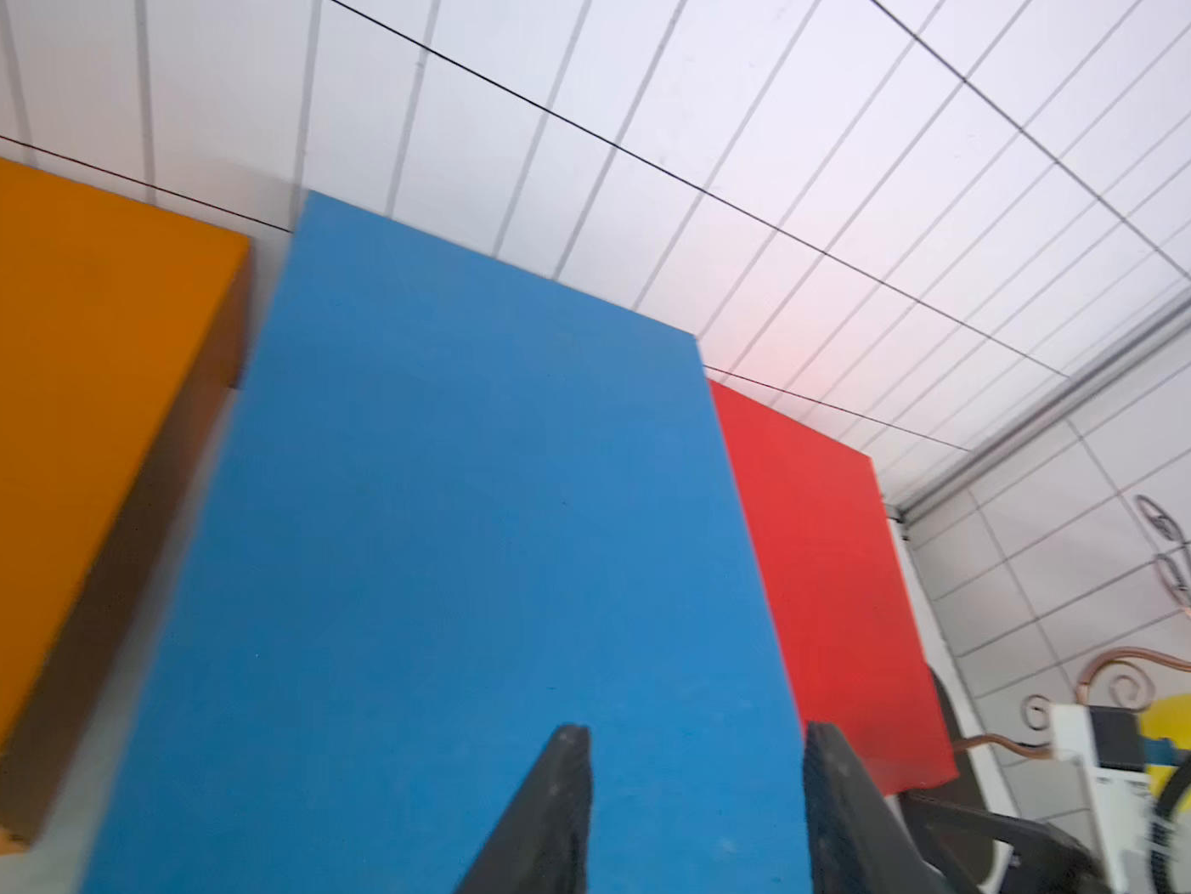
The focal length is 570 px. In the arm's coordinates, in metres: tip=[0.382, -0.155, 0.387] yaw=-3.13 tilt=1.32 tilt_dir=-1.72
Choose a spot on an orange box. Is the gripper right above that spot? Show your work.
Orange box: pixel (14, 441)
Going straight down, the gripper lands at: (433, 887)
Offset right in the picture ≈ -0.215 m
Offset up in the picture ≈ 0.157 m
Picture right, in the arm's axes = (cos(yaw), sin(yaw)) = (cos(-3.13), sin(-3.13)) = (-1.000, -0.012)
Picture up, in the arm's axes = (-sin(yaw), cos(yaw)) = (0.012, -1.000)
Move = offset right · picture right + offset up · picture up = -0.215 · (-1.000, -0.012) + 0.157 · (0.012, -1.000) = (0.217, -0.154) m
New position = tip + move = (0.382, -0.155) + (0.217, -0.154) = (0.599, -0.309) m
Length of the move = √(0.217² + (-0.154)²) = 0.266 m
Lined up (within 0.02 m)? 0.266 ≥ 0.02, so no
